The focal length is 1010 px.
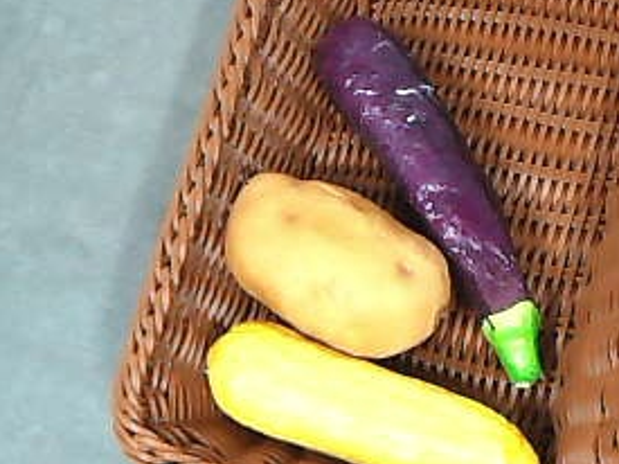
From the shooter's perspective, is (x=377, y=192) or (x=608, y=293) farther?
(x=377, y=192)

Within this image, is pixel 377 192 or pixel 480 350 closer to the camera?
pixel 480 350

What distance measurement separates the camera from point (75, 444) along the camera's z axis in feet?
1.44

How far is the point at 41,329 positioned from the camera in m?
0.46

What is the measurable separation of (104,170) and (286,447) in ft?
0.55

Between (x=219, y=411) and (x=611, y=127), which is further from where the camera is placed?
(x=611, y=127)

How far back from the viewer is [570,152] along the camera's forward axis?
1.423 feet

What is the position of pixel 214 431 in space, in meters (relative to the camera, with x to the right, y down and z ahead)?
(-0.037, 0.077, 0.388)

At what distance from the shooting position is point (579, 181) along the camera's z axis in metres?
0.43

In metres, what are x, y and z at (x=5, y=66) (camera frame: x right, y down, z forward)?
(-0.149, -0.081, 0.510)

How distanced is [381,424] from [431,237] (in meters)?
0.08

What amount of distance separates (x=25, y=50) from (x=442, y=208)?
238 millimetres

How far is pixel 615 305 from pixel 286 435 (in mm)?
132

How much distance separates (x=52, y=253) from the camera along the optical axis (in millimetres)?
472

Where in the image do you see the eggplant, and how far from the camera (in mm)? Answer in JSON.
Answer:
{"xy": [422, 167], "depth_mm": 397}

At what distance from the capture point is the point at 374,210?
1.253 ft

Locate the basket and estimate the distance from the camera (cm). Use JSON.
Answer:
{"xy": [545, 75], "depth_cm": 44.9}

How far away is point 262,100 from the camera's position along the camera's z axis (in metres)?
0.42

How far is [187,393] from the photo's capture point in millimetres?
394
